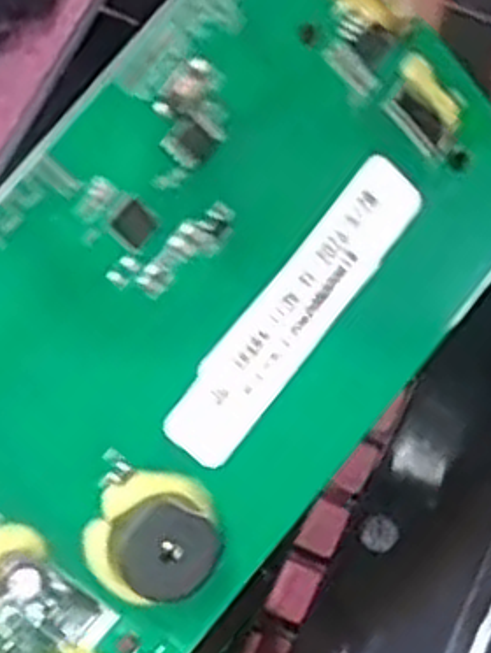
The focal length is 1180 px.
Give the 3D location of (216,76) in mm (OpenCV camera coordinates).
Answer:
(-4, -32, 159)

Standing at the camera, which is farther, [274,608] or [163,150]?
[274,608]

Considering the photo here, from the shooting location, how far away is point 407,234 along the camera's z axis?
0.566ft

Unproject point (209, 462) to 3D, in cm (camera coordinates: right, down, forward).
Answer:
(-0.5, 1.9, 16.3)

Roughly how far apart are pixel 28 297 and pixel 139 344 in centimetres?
1.6

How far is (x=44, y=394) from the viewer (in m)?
0.156

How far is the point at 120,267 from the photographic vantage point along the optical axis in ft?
0.515

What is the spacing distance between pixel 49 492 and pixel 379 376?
0.052 metres

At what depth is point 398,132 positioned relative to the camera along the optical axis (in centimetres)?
16.9

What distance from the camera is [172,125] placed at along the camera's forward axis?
0.517 ft

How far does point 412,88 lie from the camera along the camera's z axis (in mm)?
169

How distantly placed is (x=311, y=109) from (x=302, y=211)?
14mm

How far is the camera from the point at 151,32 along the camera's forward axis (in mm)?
156

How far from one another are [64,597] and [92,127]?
2.42 inches

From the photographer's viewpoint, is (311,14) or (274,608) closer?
(311,14)

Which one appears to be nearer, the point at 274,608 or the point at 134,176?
the point at 134,176

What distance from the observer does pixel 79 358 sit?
157 millimetres

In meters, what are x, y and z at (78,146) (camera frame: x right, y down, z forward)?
(-0.021, -0.022, 0.154)

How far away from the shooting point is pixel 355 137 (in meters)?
0.168

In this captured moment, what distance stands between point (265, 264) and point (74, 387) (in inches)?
1.22

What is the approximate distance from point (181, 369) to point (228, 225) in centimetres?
2.0
